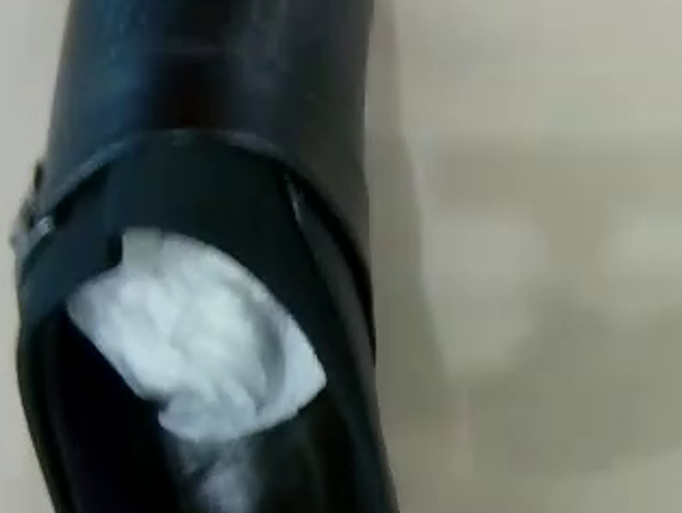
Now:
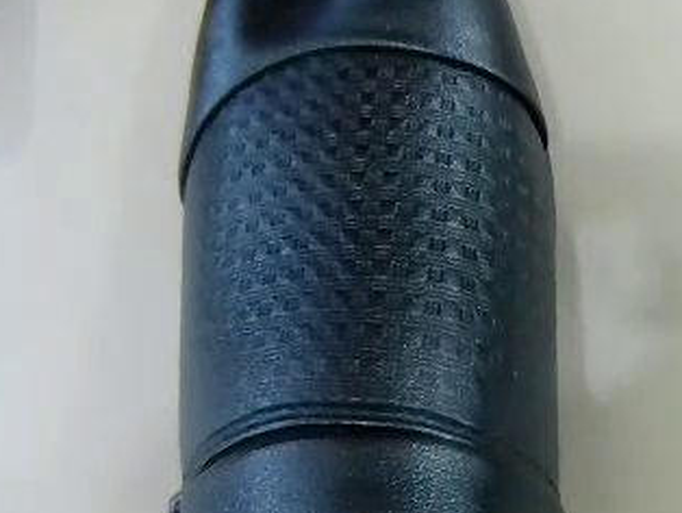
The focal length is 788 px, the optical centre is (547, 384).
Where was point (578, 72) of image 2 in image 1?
out of view
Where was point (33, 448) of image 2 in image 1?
out of view
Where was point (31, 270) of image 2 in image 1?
out of view
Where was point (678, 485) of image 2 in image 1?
[485, 226]
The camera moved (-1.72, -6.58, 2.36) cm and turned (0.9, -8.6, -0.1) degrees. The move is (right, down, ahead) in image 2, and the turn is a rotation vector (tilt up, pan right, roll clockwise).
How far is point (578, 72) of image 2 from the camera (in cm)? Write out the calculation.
Match in image 1: out of view, so can't triangulate
Depth ≈ 17.8 cm
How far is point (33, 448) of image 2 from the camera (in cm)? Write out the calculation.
Match in image 1: out of view, so can't triangulate
Depth ≈ 20.3 cm
